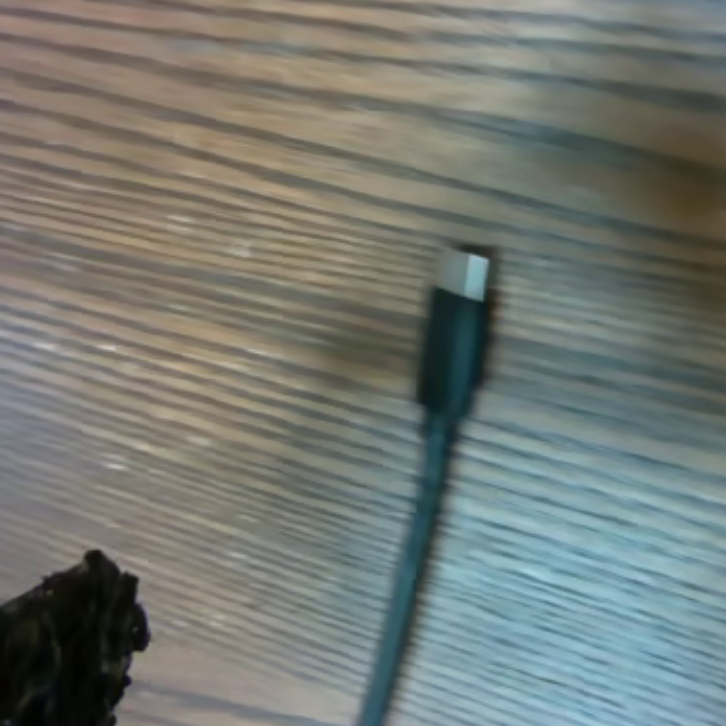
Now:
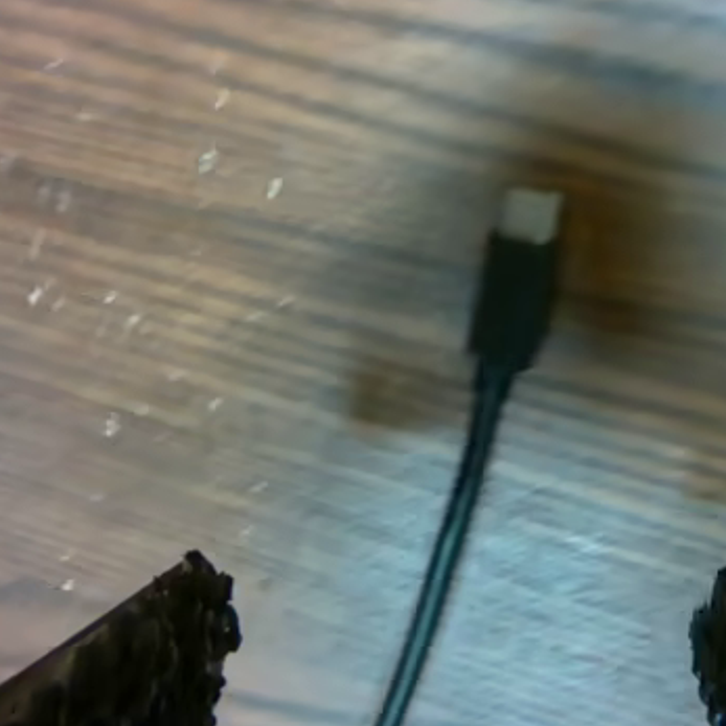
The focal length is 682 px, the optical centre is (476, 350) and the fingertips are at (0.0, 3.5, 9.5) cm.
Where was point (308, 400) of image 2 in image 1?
[282, 439]
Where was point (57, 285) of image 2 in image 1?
[66, 336]
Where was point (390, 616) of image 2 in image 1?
[370, 636]
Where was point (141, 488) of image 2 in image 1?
[147, 516]
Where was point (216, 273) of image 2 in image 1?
[199, 324]
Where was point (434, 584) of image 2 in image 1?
[403, 607]
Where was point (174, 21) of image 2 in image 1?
[151, 101]
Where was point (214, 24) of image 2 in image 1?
[185, 103]
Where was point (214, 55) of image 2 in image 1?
[186, 130]
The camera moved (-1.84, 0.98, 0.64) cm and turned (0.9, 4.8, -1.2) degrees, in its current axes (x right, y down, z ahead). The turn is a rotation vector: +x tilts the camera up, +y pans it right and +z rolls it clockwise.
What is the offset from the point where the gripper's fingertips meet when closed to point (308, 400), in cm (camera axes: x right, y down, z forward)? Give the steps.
Match in image 1: (282, 439)
Lens distortion: small
Without the rotation = (282, 439) rotated by (-0.9, -4.8, 1.2) degrees = (216, 448)
Parallax in x = 216 - 308 = -92 px
Pixels from centre = 216 - 476 = -260 px
Depth = (focal length * move right - pixels from centre * move ahead) / parallax = (682 * (-1.84) - (-260) * 0.64) / (-92) = (-1254.88 - (-166.4)) / (-92) = -1088.48 / (-92) = 11.8 cm
Right of the camera = (x - centre x) * depth / focal length = (308 - 476) * 11.8 / 682 = -2.9 cm
Down from the camera = (y - centre y) * depth / focal length = (400 - 350) * 11.8 / 682 = 0.9 cm
From the fingertips = (right, down, depth) - fingertips = (-2.9, 0.9, 11.8) - (0.0, 3.5, 9.5) = (-2.9, -2.6, 2.3) cm
Is that point where the fingertips would close? no
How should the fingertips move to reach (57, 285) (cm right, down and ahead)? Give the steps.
Match in image 1: (66, 336)
Lens distortion: small
Without the rotation = (66, 336) rotated by (-0.9, -4.8, 1.2) degrees = (-16, 337)
Parallax in x = -16 - 57 = -73 px
Pixels from centre = -16 - 476 = -492 px
Depth = (focal length * move right - pixels from centre * move ahead) / parallax = (682 * (-1.84) - (-492) * 0.64) / (-73) = (-1254.88 - (-314.88)) / (-73) = -940 / (-73) = 12.9 cm
Right of the camera = (x - centre x) * depth / focal length = (57 - 476) * 12.9 / 682 = -7.9 cm
Down from the camera = (y - centre y) * depth / focal length = (285 - 350) * 12.9 / 682 = -1.2 cm
From the fingertips = (right, down, depth) - fingertips = (-7.9, -1.2, 12.9) - (0.0, 3.5, 9.5) = (-7.9, -4.7, 3.4) cm
Is that point where the fingertips would close? no
